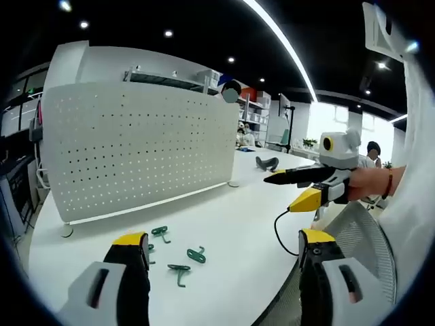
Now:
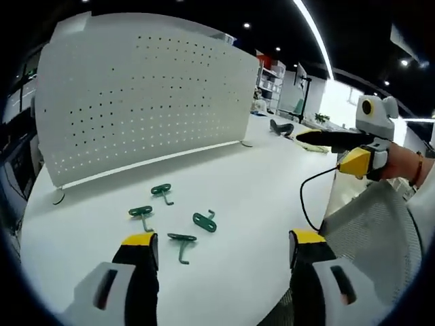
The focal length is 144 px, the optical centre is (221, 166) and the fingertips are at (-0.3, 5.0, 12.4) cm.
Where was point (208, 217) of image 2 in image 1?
[199, 252]
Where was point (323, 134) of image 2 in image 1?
[288, 174]
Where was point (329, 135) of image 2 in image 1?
[293, 174]
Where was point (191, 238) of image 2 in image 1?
[186, 268]
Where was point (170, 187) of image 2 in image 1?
[167, 228]
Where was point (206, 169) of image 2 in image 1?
[198, 211]
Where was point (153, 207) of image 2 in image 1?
[155, 245]
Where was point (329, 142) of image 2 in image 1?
[296, 179]
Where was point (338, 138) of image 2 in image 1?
[303, 174]
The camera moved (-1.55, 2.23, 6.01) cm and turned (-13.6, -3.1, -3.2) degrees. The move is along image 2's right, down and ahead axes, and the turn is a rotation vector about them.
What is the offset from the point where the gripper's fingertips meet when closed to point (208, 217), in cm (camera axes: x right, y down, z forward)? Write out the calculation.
Same point in image 1: (199, 252)
Lens distortion: too large to triangulate
Estimated depth ≈ 24.5 cm
Right of the camera ≈ -2.2 cm
Down from the camera ≈ 9.1 cm
From the fingertips = (right, down, depth) − fingertips = (-2.2, 9.1, 24.5) − (-0.3, 5.0, 12.4) = (-1.9, 4.1, 12.1) cm
Would the fingertips close on that exact spot? no
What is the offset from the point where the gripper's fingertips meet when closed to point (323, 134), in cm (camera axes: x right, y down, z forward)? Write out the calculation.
Same point in image 1: (288, 174)
Lens distortion: too large to triangulate
Estimated depth ≈ 18.7 cm
Right of the camera ≈ 16.7 cm
Down from the camera ≈ -5.3 cm
From the fingertips = (right, down, depth) − fingertips = (16.7, -5.3, 18.7) − (-0.3, 5.0, 12.4) = (17.0, -10.3, 6.3) cm
Would the fingertips close on that exact spot? no
